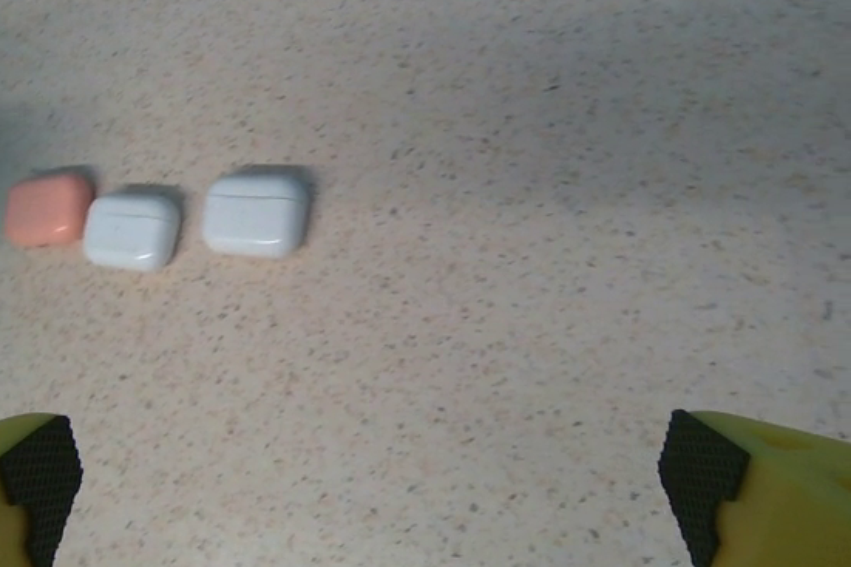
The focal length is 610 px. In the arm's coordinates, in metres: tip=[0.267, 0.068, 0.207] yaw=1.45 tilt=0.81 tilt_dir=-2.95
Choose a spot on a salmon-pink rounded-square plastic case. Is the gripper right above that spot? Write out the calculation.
Salmon-pink rounded-square plastic case: at (50, 210)
Spot straight below the gripper: (500, 416)
Gap right in the picture ≈ -0.256 m
Gap up in the picture ≈ 0.118 m
Picture right, in the arm's axes = (cos(yaw), sin(yaw)) = (cos(1.45), sin(1.45)) = (0.121, 0.993)
Picture up, in the arm's axes = (-sin(yaw), cos(yaw)) = (-0.993, 0.121)
Move = gap right · picture right + gap up · picture up = -0.256 · (0.121, 0.993) + 0.118 · (-0.993, 0.121) = (-0.148, -0.240) m
Target = tip + move = (0.267, 0.068) + (-0.148, -0.240) = (0.119, -0.172) m
Length of the move = √((-0.148)² + (-0.240)²) = 0.282 m
Lined up (within 0.02 m)? 0.282 ≥ 0.02, so no
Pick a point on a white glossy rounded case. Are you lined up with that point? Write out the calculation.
White glossy rounded case: at (133, 226)
Spot straight below the gripper: (500, 416)
Gap right in the picture ≈ -0.194 m
Gap up in the picture ≈ 0.102 m
Picture right, in the arm's axes = (cos(yaw), sin(yaw)) = (cos(1.45), sin(1.45)) = (0.121, 0.993)
Picture up, in the arm's axes = (-sin(yaw), cos(yaw)) = (-0.993, 0.121)
Move = gap right · picture right + gap up · picture up = -0.194 · (0.121, 0.993) + 0.102 · (-0.993, 0.121) = (-0.125, -0.180) m
Target = tip + move = (0.267, 0.068) + (-0.125, -0.180) = (0.142, -0.112) m
Length of the move = √((-0.125)² + (-0.180)²) = 0.219 m
Lined up (within 0.02 m)? 0.219 ≥ 0.02, so no
